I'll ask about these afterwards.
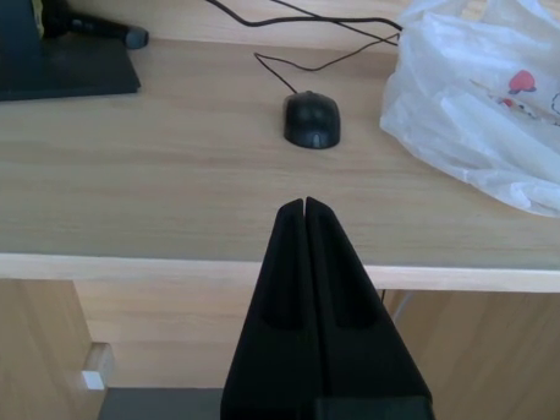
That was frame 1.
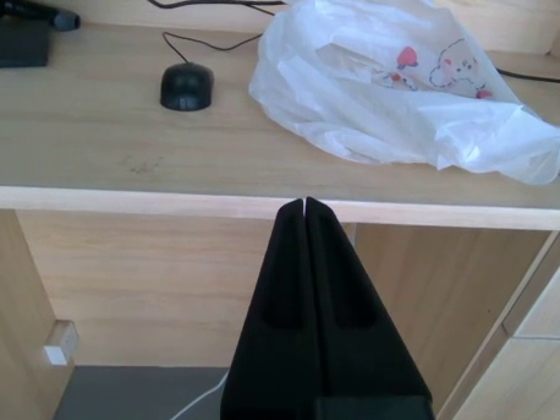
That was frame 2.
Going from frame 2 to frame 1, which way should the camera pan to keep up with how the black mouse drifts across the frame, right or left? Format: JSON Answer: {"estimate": "right"}
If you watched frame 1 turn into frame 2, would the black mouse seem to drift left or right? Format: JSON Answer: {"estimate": "left"}
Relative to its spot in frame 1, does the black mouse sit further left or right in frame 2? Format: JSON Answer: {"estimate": "left"}
